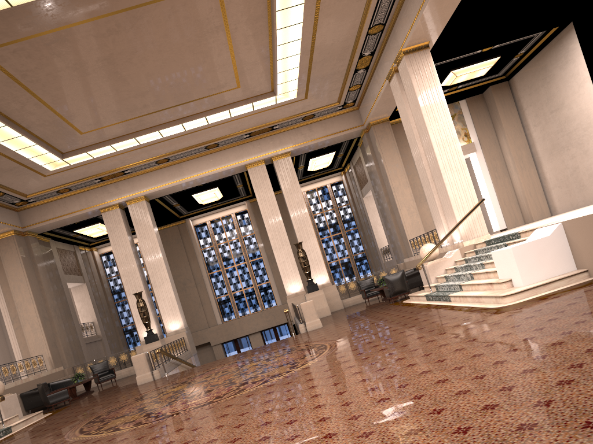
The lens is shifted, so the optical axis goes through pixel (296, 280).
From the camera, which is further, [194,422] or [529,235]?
[529,235]

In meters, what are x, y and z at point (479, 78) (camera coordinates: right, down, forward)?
(6.57, -7.28, 18.34)

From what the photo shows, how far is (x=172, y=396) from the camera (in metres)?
9.49

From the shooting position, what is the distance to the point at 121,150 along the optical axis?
54.9 feet

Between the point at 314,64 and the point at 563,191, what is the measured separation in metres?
10.0

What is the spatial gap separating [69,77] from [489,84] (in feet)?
48.3

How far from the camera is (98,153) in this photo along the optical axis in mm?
16433

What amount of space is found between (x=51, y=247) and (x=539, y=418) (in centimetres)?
2180

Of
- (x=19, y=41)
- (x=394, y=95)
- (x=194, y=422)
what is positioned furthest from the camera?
(x=394, y=95)

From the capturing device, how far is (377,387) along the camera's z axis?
5205mm

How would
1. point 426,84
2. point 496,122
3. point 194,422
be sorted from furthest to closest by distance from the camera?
point 496,122, point 426,84, point 194,422

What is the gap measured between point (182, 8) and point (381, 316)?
794 centimetres

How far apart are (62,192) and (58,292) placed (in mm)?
4259

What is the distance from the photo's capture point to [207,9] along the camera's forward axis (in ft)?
35.4

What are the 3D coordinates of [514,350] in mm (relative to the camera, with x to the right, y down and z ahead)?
(2123, 684, 4967)

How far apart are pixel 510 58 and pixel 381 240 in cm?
964

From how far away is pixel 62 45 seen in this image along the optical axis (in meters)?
10.5

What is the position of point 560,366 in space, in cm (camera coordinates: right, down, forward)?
(209, 68, 403)

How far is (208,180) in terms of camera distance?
20079 mm

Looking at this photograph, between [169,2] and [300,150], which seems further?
[300,150]

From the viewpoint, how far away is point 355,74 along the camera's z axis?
53.6 feet

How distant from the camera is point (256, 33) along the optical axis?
40.6 feet

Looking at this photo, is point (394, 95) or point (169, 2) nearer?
point (169, 2)
